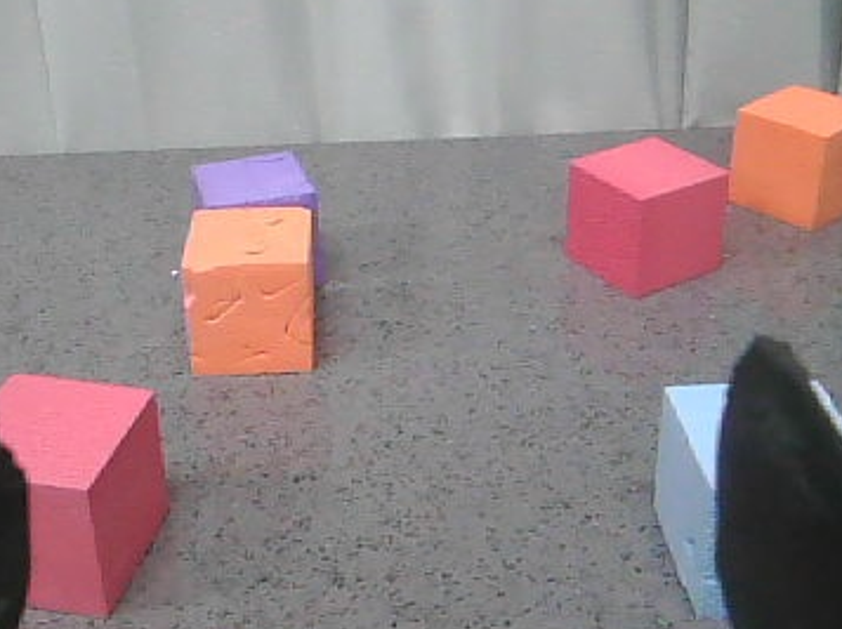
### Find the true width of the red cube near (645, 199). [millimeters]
82mm

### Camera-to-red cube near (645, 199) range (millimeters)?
595mm

